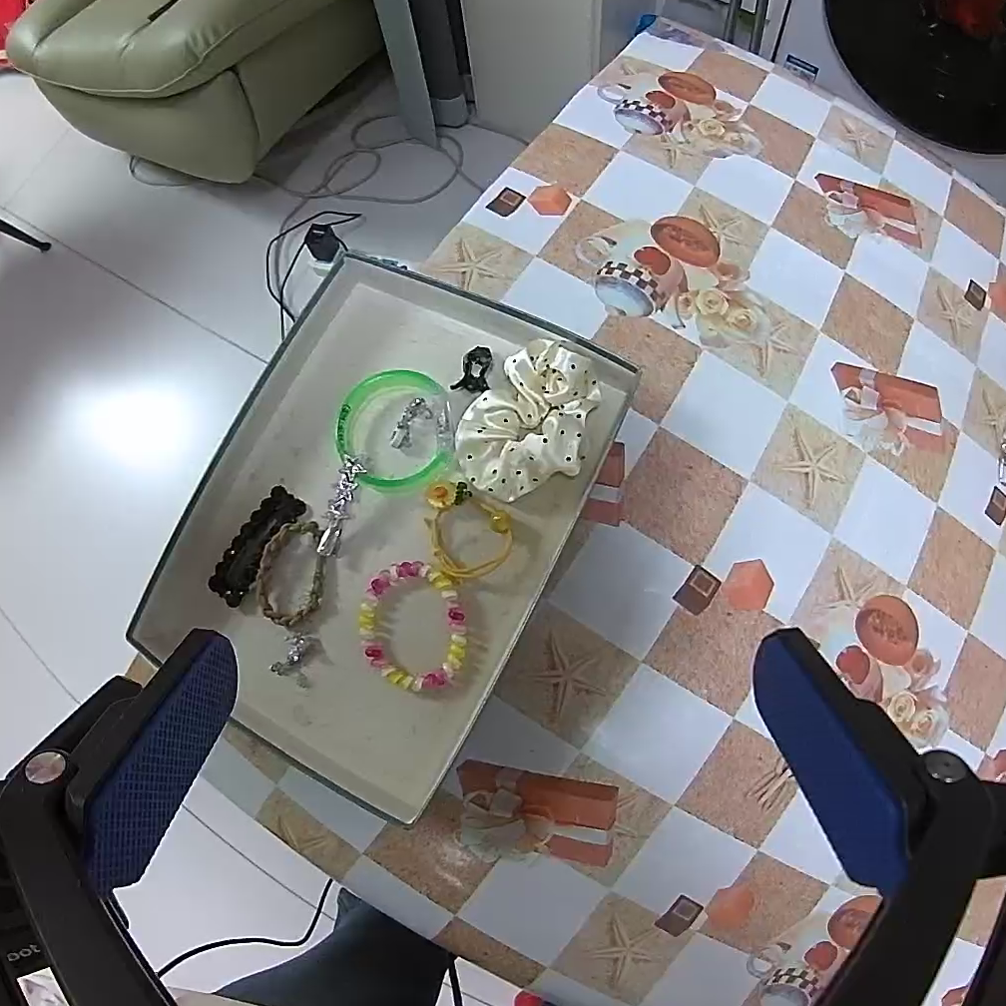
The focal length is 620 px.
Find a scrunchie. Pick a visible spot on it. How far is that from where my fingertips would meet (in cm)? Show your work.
Where the fingertips would meet: pixel (498, 629), depth ≈ 12.9 cm
Scrunchie: pixel (517, 439), depth ≈ 35.9 cm
Ahead = object depth − fingertip depth = 35.9 − 12.9 = 23.0 cm
Right of the fingertips ≈ 1.3 cm
Down from the fingertips ≈ -4.9 cm
Distance = √(ahead² + right² + down²) = √(23.0² + 1.3² + (-4.9)²) = 23.6 cm
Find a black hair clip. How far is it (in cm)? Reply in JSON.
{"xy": [240, 565], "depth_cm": 35.2}
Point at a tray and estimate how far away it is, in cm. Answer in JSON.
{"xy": [384, 746], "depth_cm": 32.3}
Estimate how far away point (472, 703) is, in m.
0.33
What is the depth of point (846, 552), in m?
0.34
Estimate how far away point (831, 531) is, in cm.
34.2
